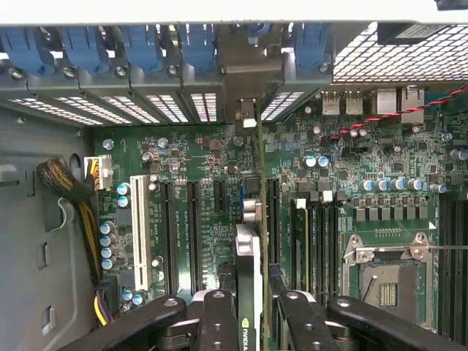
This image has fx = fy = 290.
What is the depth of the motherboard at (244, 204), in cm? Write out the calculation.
Physical size: about 28.3 cm
Opposite edges: (98, 193), (450, 220)
Size in the image = sqrt((450 - 98)^2 + (220 - 193)^2) = 353 px
Distance = focal length * physical size / size in the image = 290 * 28.3 / 353 = 23.2 cm
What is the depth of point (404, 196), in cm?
23.4
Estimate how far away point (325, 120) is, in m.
0.226
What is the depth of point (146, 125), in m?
0.220
